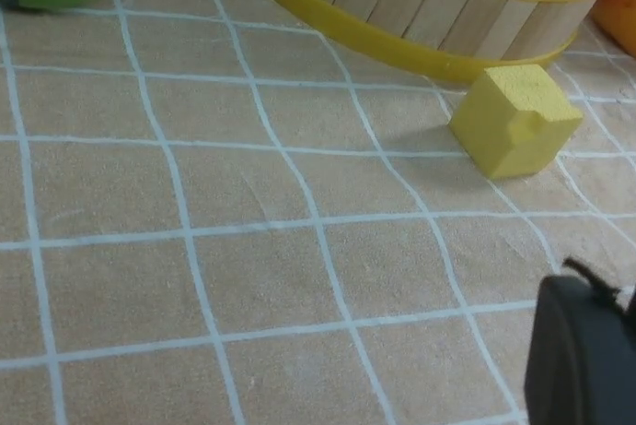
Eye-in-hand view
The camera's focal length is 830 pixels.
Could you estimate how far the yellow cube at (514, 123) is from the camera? approximately 34 cm
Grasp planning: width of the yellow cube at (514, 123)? approximately 5 cm
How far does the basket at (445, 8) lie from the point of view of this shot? approximately 37 cm
